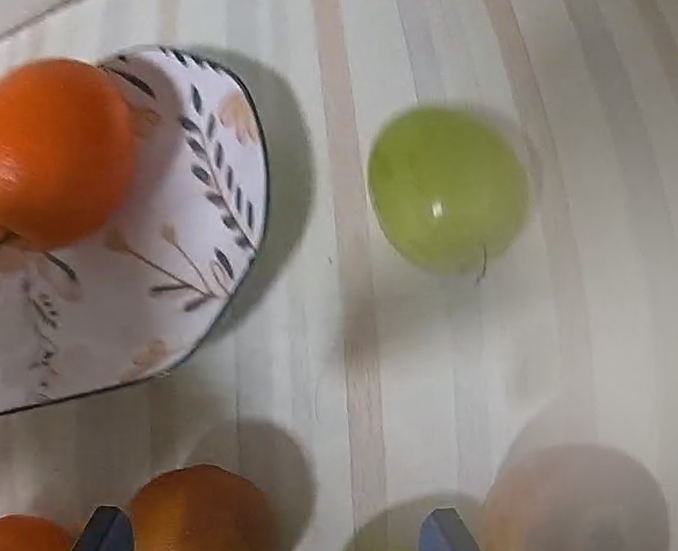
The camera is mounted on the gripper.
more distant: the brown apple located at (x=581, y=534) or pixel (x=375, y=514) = Pixel (x=375, y=514).
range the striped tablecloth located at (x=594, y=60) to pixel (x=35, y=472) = 0.318 m.
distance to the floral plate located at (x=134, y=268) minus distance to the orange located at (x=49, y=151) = 0.046 m.
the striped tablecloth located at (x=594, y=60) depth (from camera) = 0.220 m.
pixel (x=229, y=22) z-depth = 0.261 m.
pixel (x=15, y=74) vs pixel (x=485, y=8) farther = Pixel (x=485, y=8).
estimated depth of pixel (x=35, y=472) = 0.221 m.
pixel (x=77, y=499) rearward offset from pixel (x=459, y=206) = 0.041 m.
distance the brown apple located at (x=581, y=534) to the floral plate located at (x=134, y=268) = 0.195 m.
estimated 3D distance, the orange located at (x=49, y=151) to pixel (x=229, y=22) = 0.125 m.
